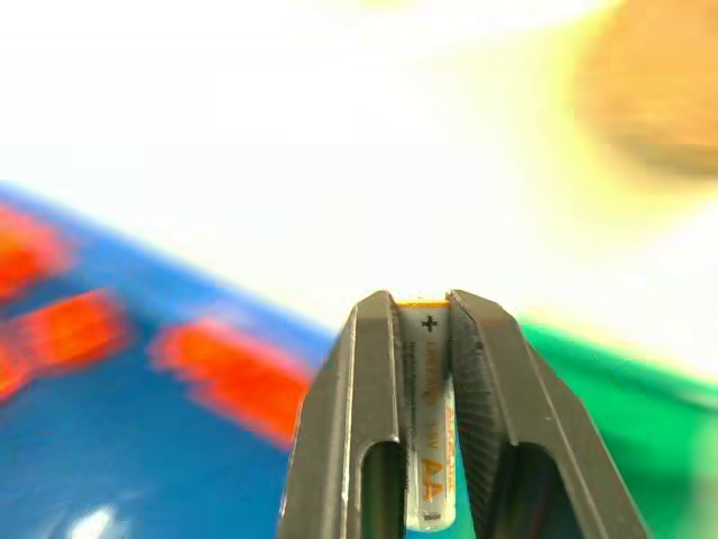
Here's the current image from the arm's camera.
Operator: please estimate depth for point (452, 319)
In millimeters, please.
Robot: Roughly 90 mm
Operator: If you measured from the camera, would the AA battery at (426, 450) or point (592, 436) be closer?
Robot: Point (592, 436)
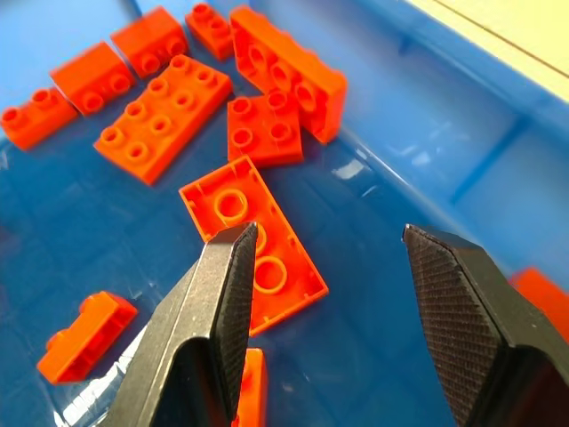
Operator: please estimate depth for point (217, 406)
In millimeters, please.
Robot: Roughly 65 mm
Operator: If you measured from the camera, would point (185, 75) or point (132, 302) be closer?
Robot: Point (132, 302)
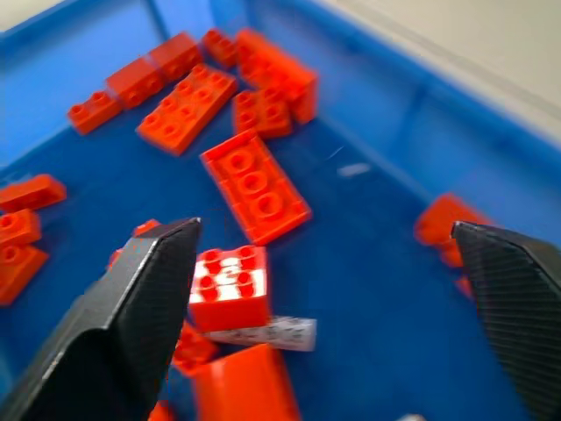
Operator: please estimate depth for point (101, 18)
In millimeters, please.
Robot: Roughly 202 mm
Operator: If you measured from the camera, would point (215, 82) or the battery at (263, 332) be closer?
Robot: The battery at (263, 332)
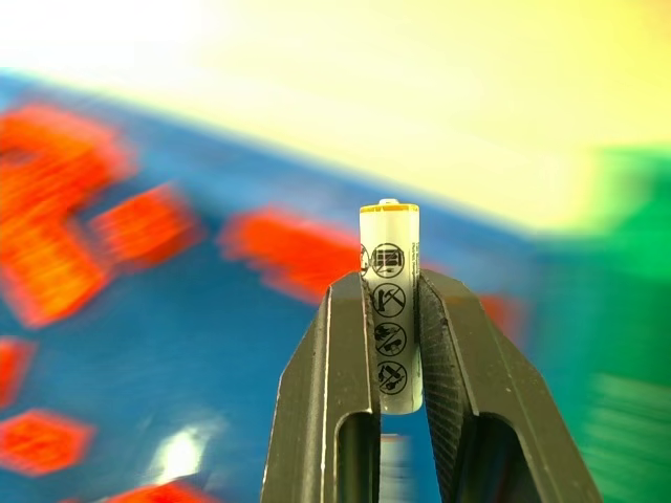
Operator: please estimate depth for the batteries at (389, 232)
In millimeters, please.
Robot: Roughly 90 mm
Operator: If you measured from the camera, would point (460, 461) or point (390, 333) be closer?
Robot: Point (460, 461)
